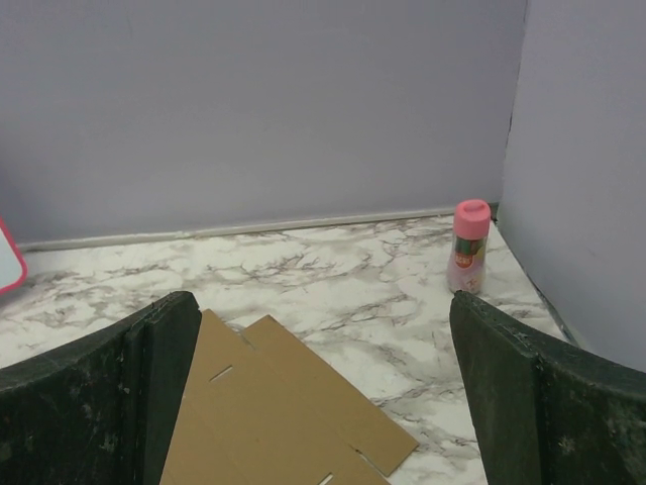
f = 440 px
In camera coordinates, the point at column 444, row 27 has a depth of 60.1 centimeters.
The estimated distance from the point at column 16, row 157 to the point at column 203, row 292 is 37.8 centimeters.
The point at column 28, row 41 lies at roughly 60.1 centimeters from the camera.
From the lens, the point at column 54, row 428 is about 7.6 centimeters away.
